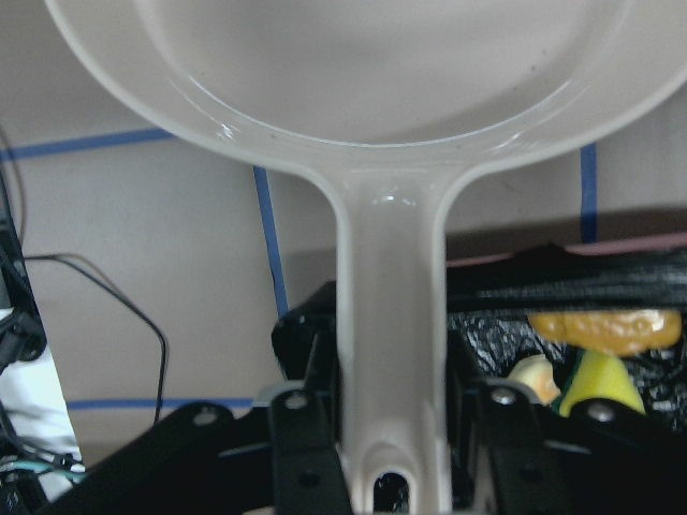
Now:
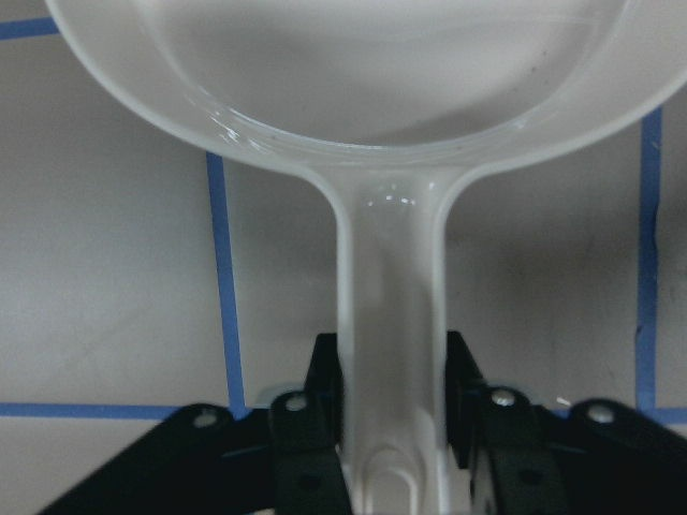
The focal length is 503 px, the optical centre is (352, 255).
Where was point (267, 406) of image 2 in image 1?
on the gripper
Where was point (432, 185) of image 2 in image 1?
moved
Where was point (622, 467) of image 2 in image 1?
on the gripper
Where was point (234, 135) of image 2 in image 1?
moved
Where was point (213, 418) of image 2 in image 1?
on the gripper
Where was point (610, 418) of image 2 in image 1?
on the gripper
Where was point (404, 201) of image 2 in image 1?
moved
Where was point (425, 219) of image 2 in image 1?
moved
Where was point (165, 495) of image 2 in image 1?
on the gripper
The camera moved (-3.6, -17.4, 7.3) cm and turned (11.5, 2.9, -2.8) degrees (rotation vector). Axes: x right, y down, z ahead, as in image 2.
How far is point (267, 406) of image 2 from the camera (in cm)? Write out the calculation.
Match in image 1: it moves with the camera, so can't triangulate
Depth by eye ≈ 11.0 cm
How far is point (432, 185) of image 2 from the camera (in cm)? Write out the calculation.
Match in image 1: it moved, so can't triangulate
Depth by eye ≈ 14.2 cm
